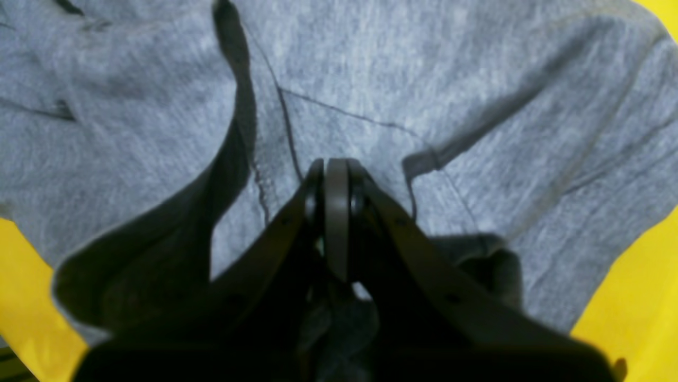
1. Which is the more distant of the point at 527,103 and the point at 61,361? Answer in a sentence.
Depth comparison of the point at 527,103 and the point at 61,361: the farther is the point at 61,361.
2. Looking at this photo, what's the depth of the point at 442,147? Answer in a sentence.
The camera is separated from the point at 442,147 by 4.0 inches.
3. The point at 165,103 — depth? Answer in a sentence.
The camera is separated from the point at 165,103 by 4.1 inches.
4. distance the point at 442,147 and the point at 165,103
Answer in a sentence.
The straight-line distance between the point at 442,147 and the point at 165,103 is 3.9 inches.
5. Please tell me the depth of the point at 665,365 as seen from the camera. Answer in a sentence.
Along the camera's viewing axis, the point at 665,365 is 4.4 inches out.
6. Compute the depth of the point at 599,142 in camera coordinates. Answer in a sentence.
The point at 599,142 lies at roughly 3.9 inches from the camera.
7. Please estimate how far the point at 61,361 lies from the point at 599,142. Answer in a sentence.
Between the point at 61,361 and the point at 599,142, the distance is 10.8 inches.
